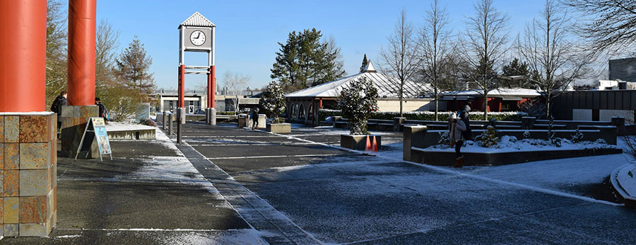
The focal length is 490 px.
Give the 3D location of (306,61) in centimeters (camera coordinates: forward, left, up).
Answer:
(7519, 178, 933)

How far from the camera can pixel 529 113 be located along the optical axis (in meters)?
38.9

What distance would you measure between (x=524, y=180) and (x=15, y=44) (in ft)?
30.5

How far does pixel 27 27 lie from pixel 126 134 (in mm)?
13671

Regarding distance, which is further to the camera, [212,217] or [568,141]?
[568,141]

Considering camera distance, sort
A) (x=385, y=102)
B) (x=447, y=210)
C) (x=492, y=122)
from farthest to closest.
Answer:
(x=385, y=102)
(x=492, y=122)
(x=447, y=210)

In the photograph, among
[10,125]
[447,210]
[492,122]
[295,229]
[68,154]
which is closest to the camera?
[10,125]

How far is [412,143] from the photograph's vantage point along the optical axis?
1364 centimetres

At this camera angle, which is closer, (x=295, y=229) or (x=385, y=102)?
(x=295, y=229)

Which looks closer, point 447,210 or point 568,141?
point 447,210

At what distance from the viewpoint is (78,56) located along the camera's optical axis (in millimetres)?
12164

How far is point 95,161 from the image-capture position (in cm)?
1144

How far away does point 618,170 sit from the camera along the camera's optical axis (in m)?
10.5

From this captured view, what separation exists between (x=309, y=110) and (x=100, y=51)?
1913cm

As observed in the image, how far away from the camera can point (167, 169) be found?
10.9 m

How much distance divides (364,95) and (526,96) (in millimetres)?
28620

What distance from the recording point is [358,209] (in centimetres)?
731

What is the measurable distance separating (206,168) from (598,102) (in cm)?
3483

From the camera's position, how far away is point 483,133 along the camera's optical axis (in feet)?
48.1

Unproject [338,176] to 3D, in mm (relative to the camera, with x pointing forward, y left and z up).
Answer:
(10672, -436, -1172)

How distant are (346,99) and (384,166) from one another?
21.3 feet

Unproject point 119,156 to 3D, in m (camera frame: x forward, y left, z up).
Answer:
(12.65, 5.11, -0.88)

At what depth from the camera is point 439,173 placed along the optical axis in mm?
11516
